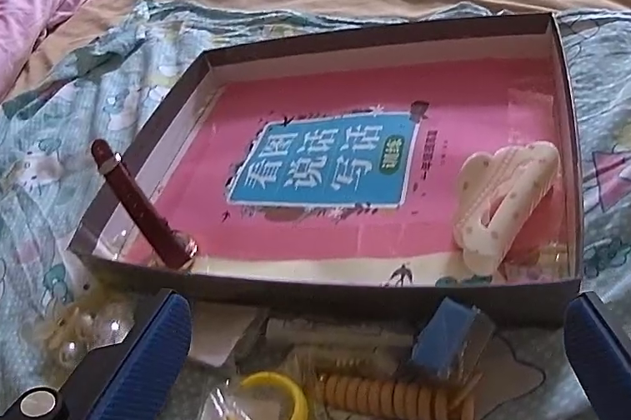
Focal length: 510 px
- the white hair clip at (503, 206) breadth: 42 millimetres
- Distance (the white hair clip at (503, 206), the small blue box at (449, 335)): 77 millimetres
